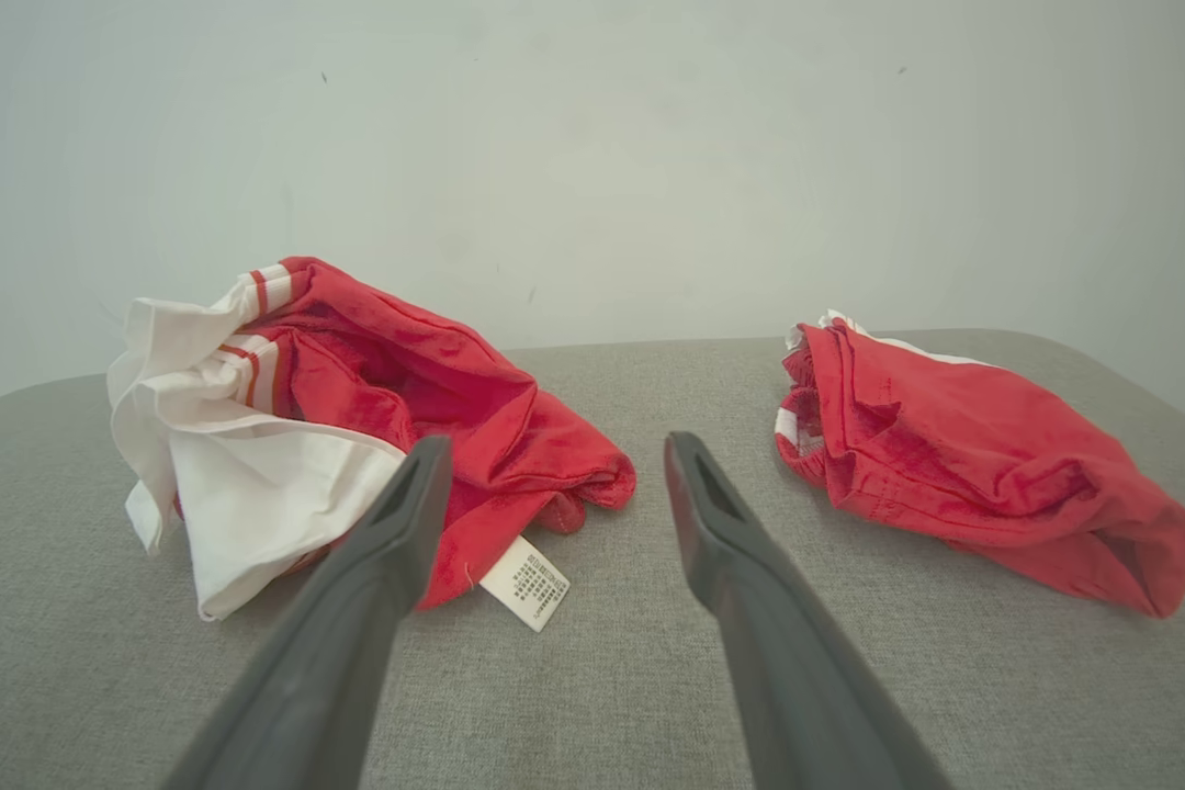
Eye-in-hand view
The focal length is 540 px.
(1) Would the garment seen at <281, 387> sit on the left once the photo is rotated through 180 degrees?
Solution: No.
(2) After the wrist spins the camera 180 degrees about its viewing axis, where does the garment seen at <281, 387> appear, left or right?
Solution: Right.
